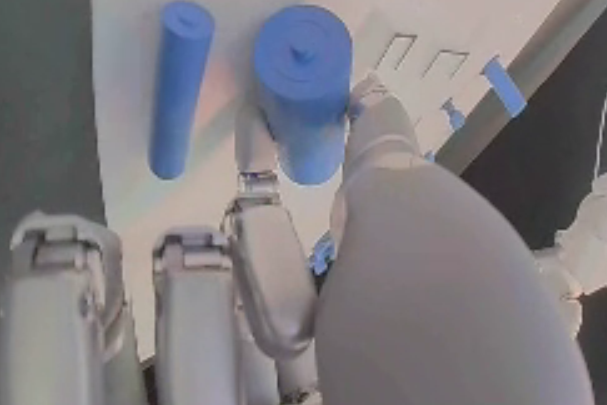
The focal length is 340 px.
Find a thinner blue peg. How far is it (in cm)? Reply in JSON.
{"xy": [181, 86], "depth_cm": 8.4}
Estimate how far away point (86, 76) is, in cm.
8.1
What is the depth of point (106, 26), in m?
0.071
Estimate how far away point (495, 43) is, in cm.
25.4
